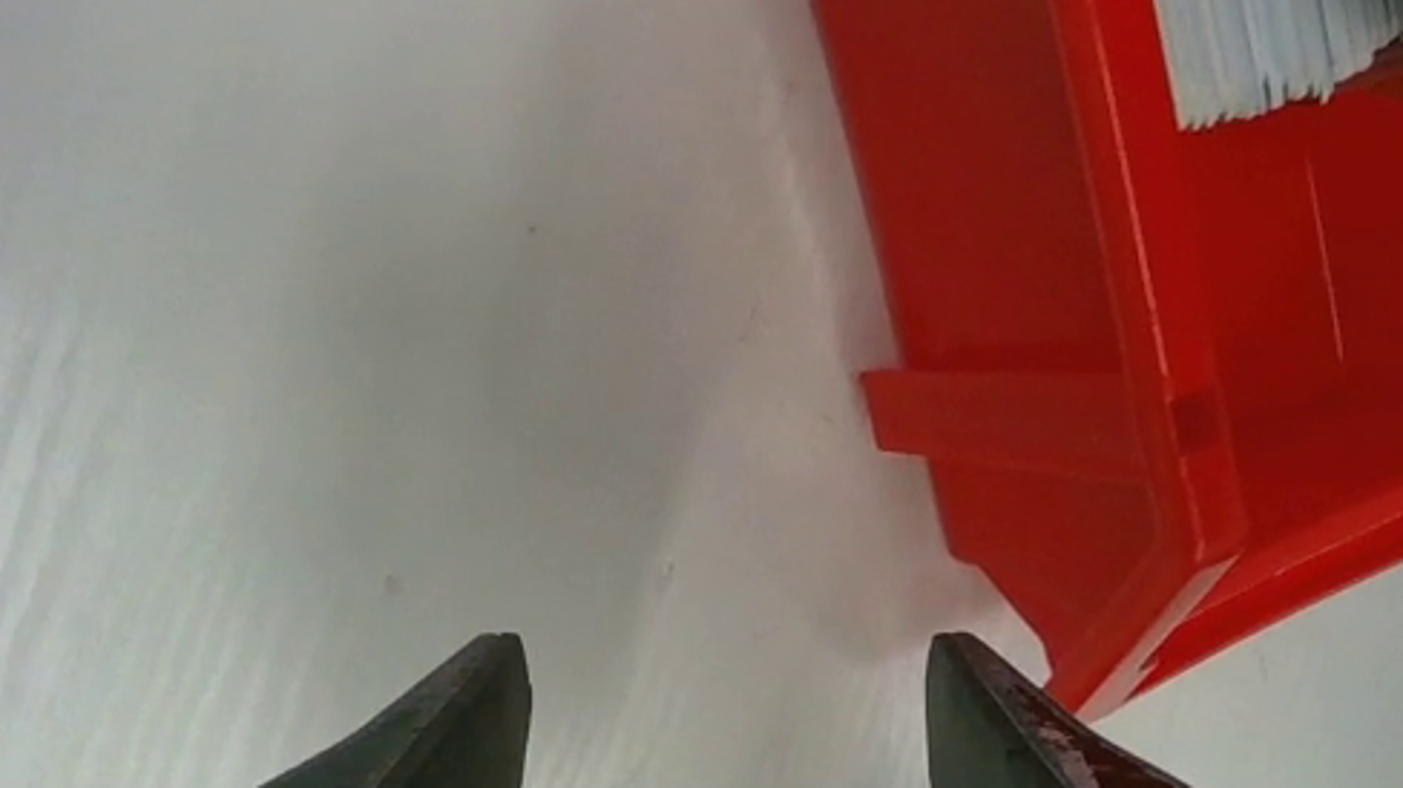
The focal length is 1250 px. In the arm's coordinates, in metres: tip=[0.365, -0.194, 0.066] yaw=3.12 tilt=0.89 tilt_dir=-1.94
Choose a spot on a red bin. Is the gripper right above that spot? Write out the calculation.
Red bin: pixel (1283, 332)
Spot straight below the gripper: (594, 603)
Error right in the picture ≈ 0.140 m
Error up in the picture ≈ 0.046 m
Picture right, in the arm's axes = (cos(yaw), sin(yaw)) = (cos(3.12), sin(3.12)) = (-1.000, 0.022)
Picture up, in the arm's axes = (-sin(yaw), cos(yaw)) = (-0.022, -1.000)
Move = error right × picture right + error up × picture up = 0.140 × (-1.000, 0.022) + 0.046 × (-0.022, -1.000) = (-0.141, -0.043) m
New position = tip + move = (0.365, -0.194) + (-0.141, -0.043) = (0.224, -0.237) m
Distance to move = √((-0.141)² + (-0.043)²) = 0.147 m
Lined up (within 0.02 m)? 0.147 ≥ 0.02, so no
